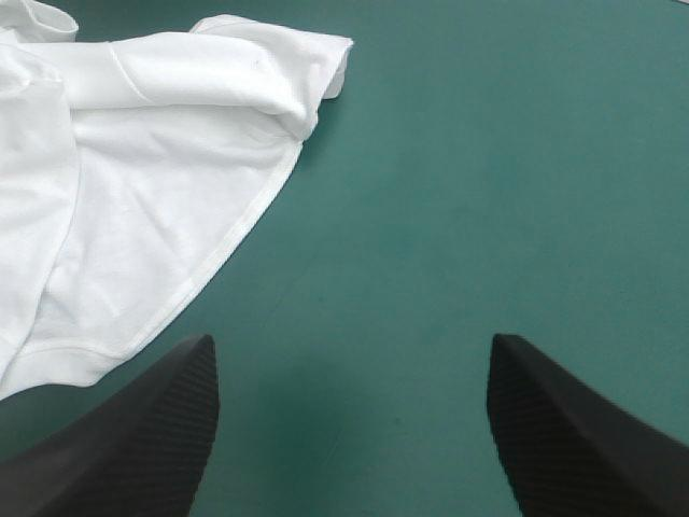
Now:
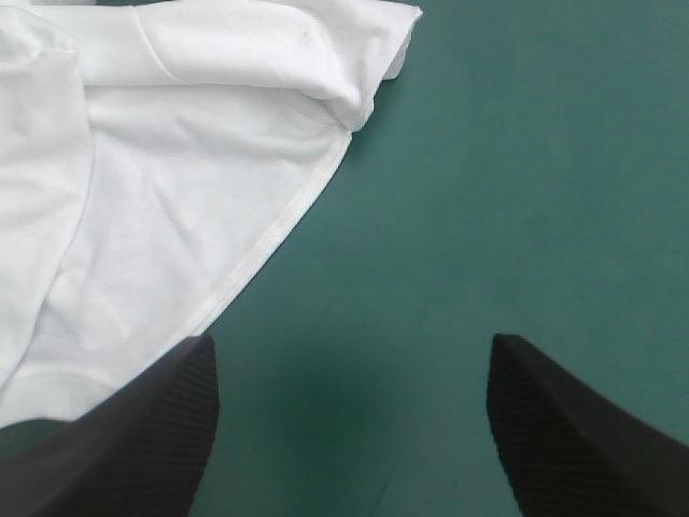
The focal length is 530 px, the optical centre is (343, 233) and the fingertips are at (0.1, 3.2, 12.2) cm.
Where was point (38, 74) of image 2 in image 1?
[29, 100]
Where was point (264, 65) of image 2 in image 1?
[223, 88]
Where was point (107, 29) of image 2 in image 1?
[87, 61]
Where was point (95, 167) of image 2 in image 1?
[82, 177]
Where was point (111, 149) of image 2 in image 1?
[95, 161]
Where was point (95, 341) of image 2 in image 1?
[90, 320]
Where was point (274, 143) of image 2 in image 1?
[235, 152]
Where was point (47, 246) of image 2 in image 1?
[44, 243]
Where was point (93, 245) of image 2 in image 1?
[83, 241]
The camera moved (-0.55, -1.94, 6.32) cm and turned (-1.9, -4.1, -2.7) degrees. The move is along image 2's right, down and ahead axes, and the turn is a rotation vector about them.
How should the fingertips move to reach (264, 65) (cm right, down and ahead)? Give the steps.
Match in image 1: (223, 88)
Lens distortion: small
Corrected for the turn = (223, 88) rotated by (1.9, 4.1, 2.7) degrees = (269, 66)
Shift in x = 269 - 264 = 5 px, too small to triangulate
Depth ~ 27.9 cm
Right of the camera = (x - centre x) * depth / focal length = (264 - 343) * 27.9 / 530 = -4.2 cm
Down from the camera = (y - centre y) * depth / focal length = (65 - 233) * 27.9 / 530 = -8.8 cm
Offset = (right, down, depth) - fingertips = (-4.2, -8.8, 27.9) - (0.1, 3.2, 12.2) = (-4.3, -12.0, 15.7) cm
Would the fingertips close on that exact spot? no
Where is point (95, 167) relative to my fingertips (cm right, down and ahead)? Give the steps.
Match in image 1: (82, 177)
Lens distortion: small
Corrected for the turn = (82, 177) rotated by (1.9, 4.1, 2.7) degrees = (130, 150)
Shift in x = 130 - 95 = 35 px
Pixels from centre = 130 - 343 = -213 px
Depth = (focal length * move right - pixels from centre * move ahead) / shift = (530 * (-0.55) - (-213) * 6.32) / 35 = (-291.5 - (-1346.16)) / 35 = 1054.66 / 35 = 30.1 cm
Right of the camera ~ -13.9 cm
Down from the camera ~ -3.7 cm
Offset = (right, down, depth) - fingertips = (-13.9, -3.7, 30.1) - (0.1, 3.2, 12.2) = (-14.0, -6.9, 17.9) cm
Would the fingertips close on that exact spot? no
